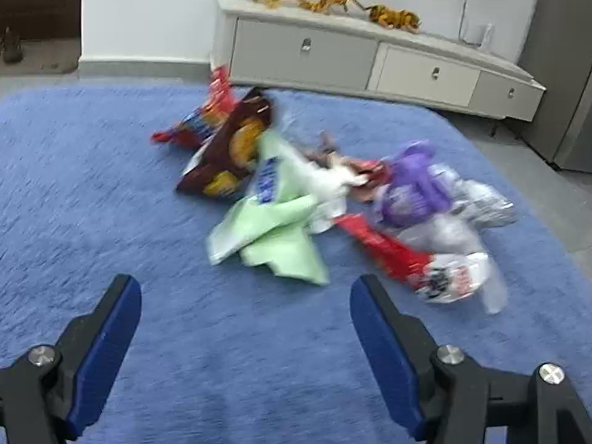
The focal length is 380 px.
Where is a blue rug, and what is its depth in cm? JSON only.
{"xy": [243, 438], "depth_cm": 14.5}
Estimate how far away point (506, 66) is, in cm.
160.4
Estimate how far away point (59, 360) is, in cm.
6.9
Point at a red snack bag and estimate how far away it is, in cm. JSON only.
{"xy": [198, 128], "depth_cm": 29.8}
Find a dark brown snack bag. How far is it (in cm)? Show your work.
Position in the image: (219, 169)
Opposite edges: (213, 135), (255, 166)
Apparent size = sqrt((255 - 213)**2 + (166 - 135)**2) = 52 px
True size ~ 3.5 cm
Depth = focal length * true size / apparent size = 380 * 3.5 / 52 = 25.6 cm
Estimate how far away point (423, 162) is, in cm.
24.4
